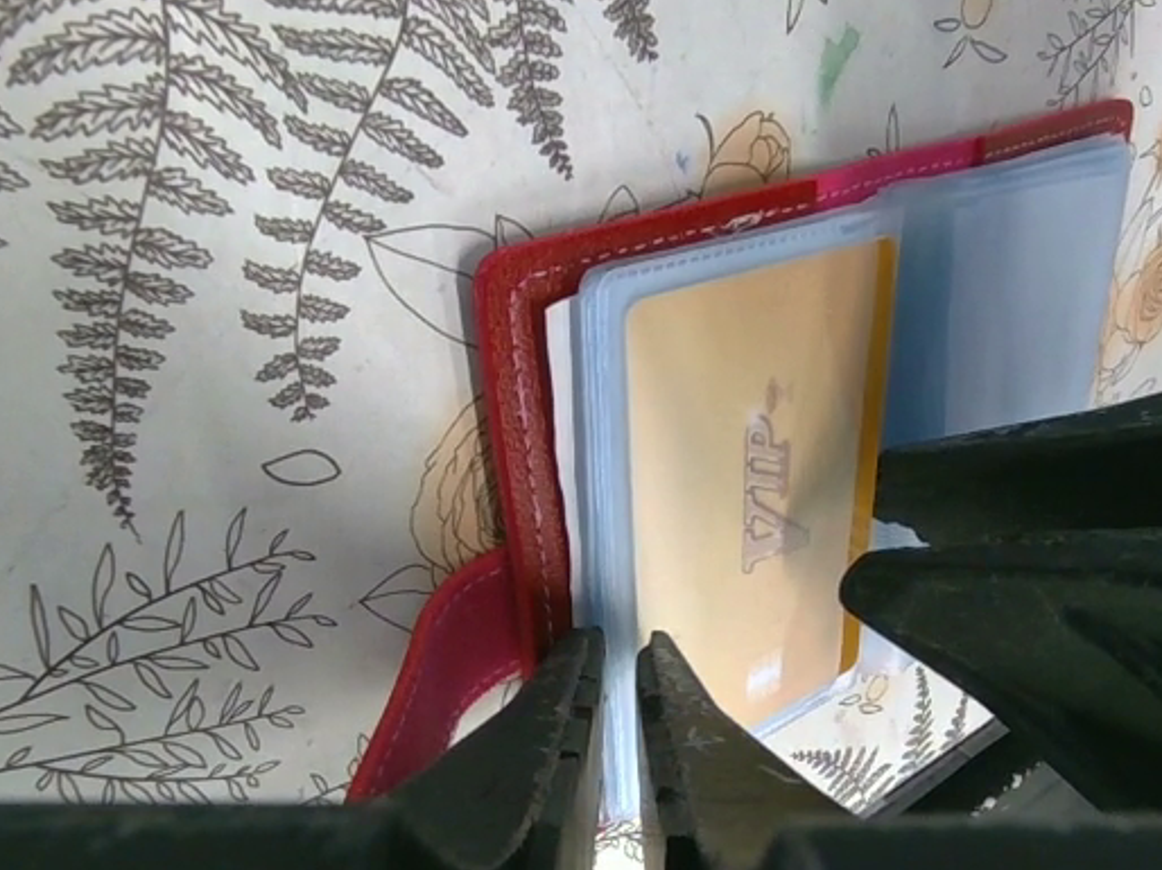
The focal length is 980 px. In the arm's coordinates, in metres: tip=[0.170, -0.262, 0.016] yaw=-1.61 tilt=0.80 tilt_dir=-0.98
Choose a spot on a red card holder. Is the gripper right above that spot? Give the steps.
Red card holder: at (493, 618)
Going straight down, the gripper lands at: (614, 650)
Gap right in the picture: about -0.018 m
Gap up in the picture: about 0.009 m
Picture right, in the arm's axes = (cos(yaw), sin(yaw)) = (cos(-1.61), sin(-1.61)) = (-0.039, -0.999)
Picture up, in the arm's axes = (-sin(yaw), cos(yaw)) = (0.999, -0.039)
Move = gap right * picture right + gap up * picture up = -0.018 * (-0.039, -0.999) + 0.009 * (0.999, -0.039) = (0.010, 0.018) m
New position = tip + move = (0.170, -0.262) + (0.010, 0.018) = (0.180, -0.244) m
Distance to move = sqrt(0.010^2 + 0.018^2) = 0.021 m
Lined up (within 0.02 m)? 0.021 >= 0.02, so no
